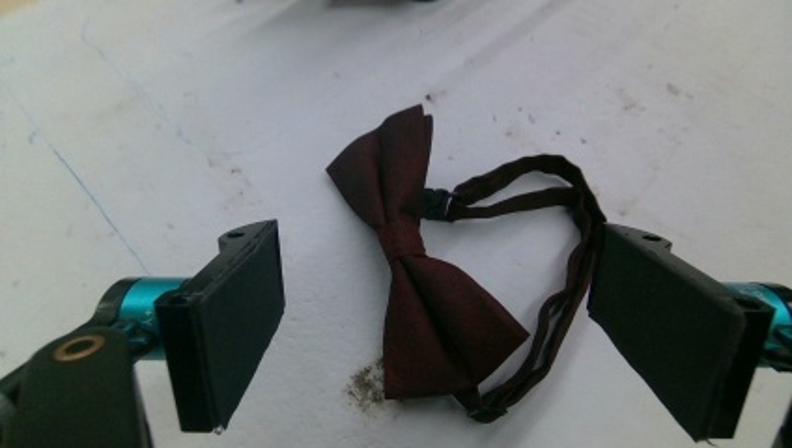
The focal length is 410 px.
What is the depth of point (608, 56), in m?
0.254
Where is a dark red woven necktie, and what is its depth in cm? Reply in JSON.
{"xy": [454, 335], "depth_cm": 15.1}
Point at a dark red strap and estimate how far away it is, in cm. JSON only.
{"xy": [572, 196], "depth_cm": 19.5}
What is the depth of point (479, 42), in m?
0.259
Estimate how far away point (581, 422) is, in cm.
15.7
